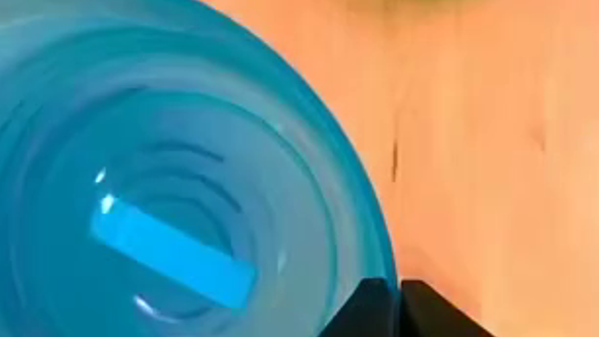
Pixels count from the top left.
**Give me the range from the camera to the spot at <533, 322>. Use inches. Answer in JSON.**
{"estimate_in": 13.1}

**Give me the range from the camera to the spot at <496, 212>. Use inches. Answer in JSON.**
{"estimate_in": 13.6}

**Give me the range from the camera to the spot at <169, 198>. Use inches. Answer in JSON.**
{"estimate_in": 6.2}

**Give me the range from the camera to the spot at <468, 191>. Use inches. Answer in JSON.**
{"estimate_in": 13.6}

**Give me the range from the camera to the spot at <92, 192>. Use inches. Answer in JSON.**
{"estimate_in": 6.1}

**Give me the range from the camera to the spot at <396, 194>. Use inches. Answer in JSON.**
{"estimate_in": 13.3}

